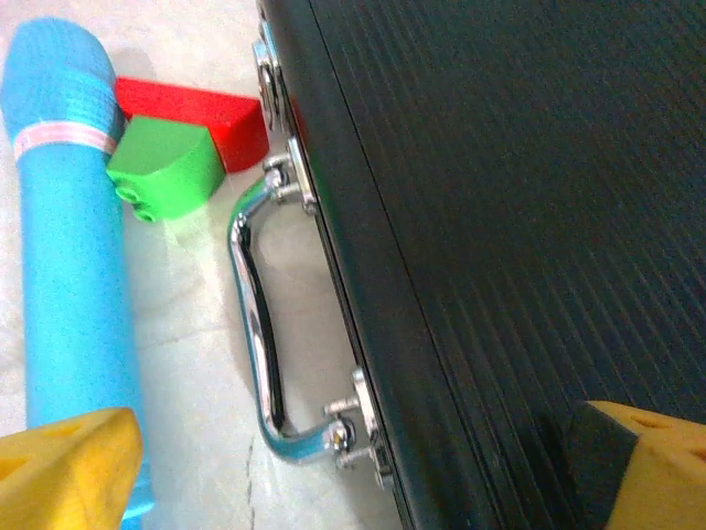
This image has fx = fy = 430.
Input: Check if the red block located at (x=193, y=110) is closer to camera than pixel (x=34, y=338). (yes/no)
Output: No
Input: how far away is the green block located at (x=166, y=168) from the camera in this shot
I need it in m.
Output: 0.166 metres
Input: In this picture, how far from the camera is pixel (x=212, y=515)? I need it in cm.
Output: 14.3 centimetres
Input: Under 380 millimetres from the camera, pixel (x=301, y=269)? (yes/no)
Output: Yes
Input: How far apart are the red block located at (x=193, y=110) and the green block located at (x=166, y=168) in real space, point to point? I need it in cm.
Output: 2.9 centimetres
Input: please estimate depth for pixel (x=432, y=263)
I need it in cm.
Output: 11.3 centimetres
